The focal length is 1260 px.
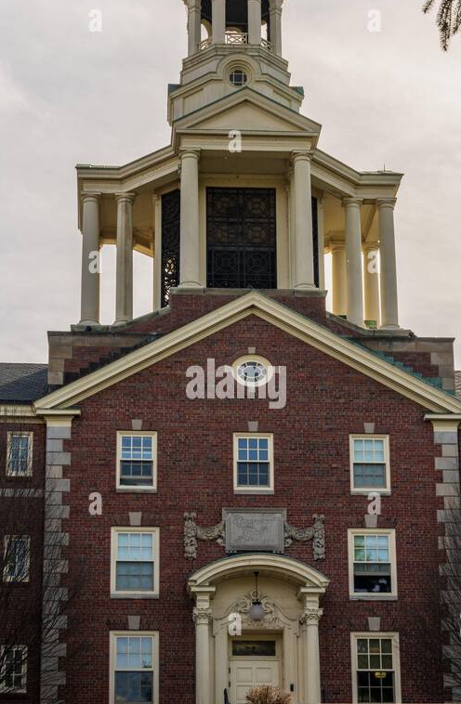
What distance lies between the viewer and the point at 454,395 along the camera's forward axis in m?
34.7

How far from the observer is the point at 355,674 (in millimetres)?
30570

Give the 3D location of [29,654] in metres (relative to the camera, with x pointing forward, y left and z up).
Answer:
(29.51, 4.76, -7.14)

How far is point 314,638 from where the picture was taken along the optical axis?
30.3 m

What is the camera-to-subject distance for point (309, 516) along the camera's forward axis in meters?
31.8

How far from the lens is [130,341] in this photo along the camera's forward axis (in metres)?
35.3

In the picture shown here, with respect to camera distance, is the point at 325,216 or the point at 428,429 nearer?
the point at 428,429

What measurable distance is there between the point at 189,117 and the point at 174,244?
12.9 feet

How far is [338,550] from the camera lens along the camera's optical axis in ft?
103

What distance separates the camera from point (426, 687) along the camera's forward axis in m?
30.3

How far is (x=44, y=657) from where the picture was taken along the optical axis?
29888 mm

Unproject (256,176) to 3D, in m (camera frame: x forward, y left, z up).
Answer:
(39.58, -0.79, 5.42)

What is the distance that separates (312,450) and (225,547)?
346cm

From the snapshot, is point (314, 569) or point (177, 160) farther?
point (177, 160)

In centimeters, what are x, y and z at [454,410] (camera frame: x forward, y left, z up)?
(3319, -588, -153)

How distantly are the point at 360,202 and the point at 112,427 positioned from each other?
43.8 feet

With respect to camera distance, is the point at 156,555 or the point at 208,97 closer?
the point at 156,555

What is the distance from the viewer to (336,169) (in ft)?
134

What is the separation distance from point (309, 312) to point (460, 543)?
311 inches

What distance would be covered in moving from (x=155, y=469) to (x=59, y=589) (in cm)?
400

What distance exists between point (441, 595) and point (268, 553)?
14.5 feet
